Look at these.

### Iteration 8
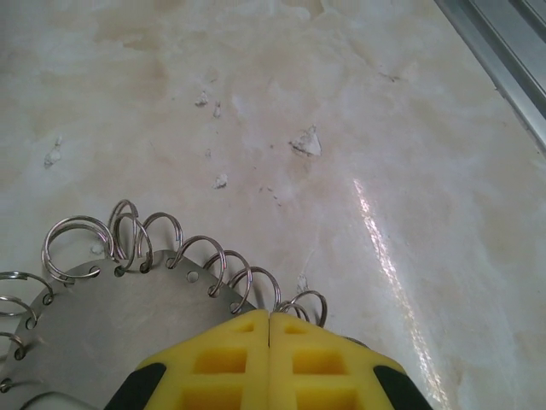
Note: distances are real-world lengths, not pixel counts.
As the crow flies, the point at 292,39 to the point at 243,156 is 8 cm.

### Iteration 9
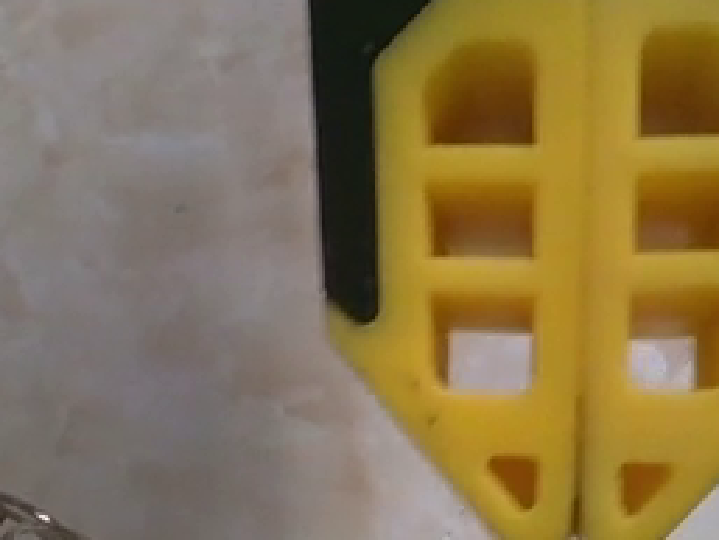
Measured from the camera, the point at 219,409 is 31 cm away.
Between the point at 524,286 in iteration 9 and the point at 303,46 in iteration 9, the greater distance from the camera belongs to the point at 303,46 in iteration 9.
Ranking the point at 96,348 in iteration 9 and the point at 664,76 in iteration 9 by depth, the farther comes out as the point at 96,348 in iteration 9.
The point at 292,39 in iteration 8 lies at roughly 18 cm from the camera.
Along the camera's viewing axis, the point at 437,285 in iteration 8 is 12 cm out.
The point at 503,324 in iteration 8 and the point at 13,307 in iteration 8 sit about 18 cm from each other.
